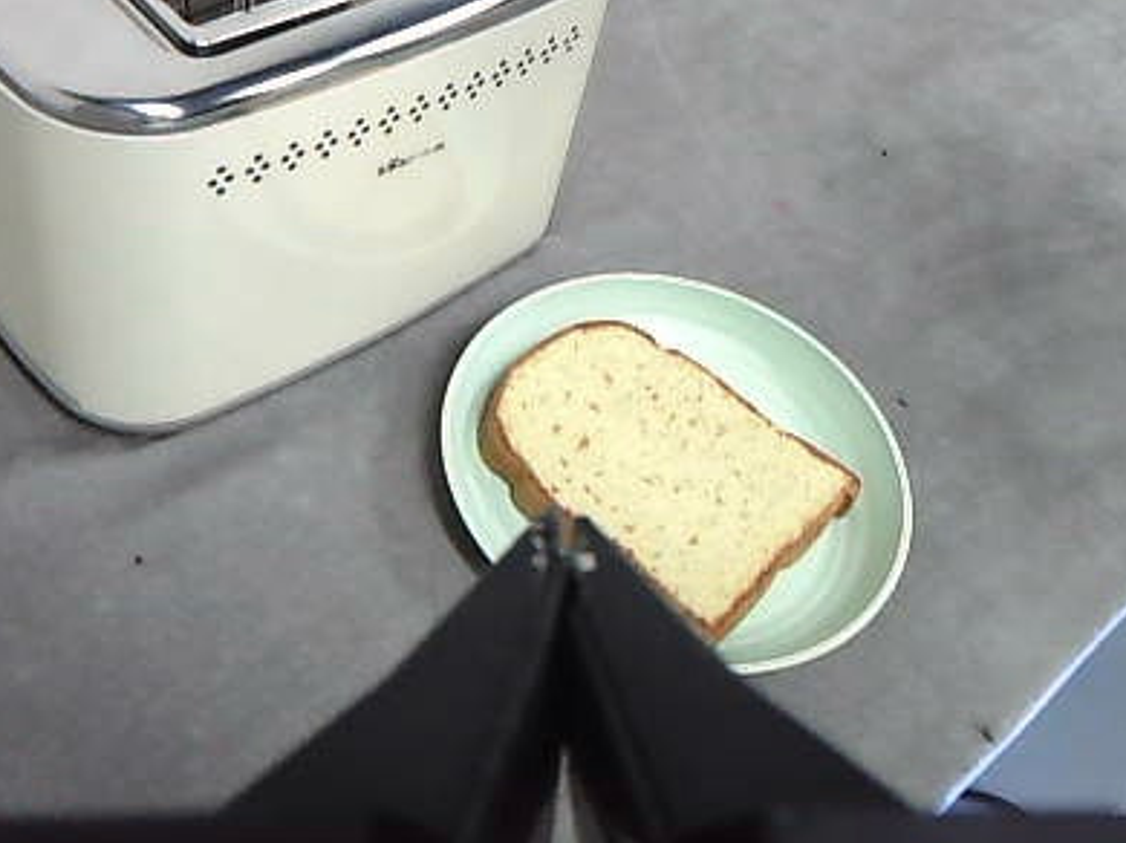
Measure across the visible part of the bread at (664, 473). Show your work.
Physical size ≈ 14.0 cm
Opposite edges: (510, 370), (793, 559)
Size in the image = sqrt((793 - 510)^2 + (559 - 370)^2) = 340 px
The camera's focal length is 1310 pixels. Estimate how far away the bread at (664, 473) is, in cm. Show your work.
Depth = focal length * physical size / size in the image = 1310 * 14.0 / 340 = 53.9 cm
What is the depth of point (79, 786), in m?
0.43
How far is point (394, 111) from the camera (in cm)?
45.8
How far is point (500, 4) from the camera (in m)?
0.46
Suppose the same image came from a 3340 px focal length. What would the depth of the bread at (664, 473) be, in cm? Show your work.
Depth = focal length * physical size / size in the image = 3340 * 14.0 / 340 = 137.5 cm
